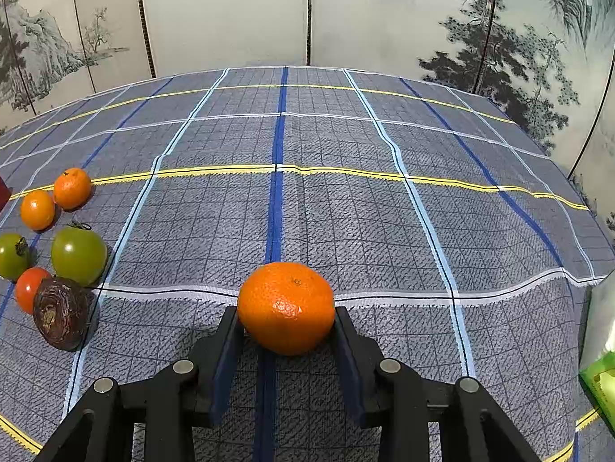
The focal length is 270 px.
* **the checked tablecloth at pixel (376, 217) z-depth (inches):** 6.7
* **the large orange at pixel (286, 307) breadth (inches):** 1.5
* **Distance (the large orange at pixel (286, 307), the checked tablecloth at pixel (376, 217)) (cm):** 10.1
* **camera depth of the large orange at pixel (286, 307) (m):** 0.099
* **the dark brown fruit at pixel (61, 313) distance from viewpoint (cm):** 10.0
